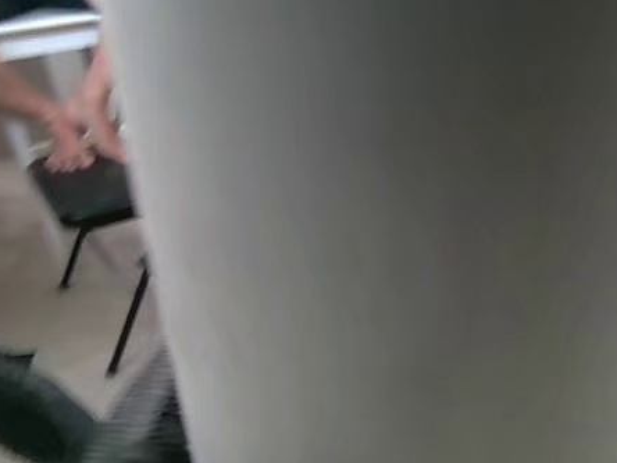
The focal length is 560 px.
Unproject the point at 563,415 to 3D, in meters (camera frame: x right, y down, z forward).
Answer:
(0.025, 0.018, 0.054)

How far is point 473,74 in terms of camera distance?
0.039 metres

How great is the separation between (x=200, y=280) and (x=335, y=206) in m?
0.017

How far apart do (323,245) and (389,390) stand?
16mm

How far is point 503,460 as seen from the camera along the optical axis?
56 millimetres

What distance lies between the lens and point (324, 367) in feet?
0.174

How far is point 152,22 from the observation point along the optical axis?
46 mm

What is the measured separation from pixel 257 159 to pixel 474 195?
1.8 cm

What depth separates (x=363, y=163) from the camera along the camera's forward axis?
4.4 cm

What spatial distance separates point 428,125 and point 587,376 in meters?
0.030

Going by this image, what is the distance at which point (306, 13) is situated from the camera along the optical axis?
40 millimetres

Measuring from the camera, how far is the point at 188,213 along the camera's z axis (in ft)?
0.173

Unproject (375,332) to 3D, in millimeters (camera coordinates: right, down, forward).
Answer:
(6, 9, 50)

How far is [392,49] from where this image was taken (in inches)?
1.56
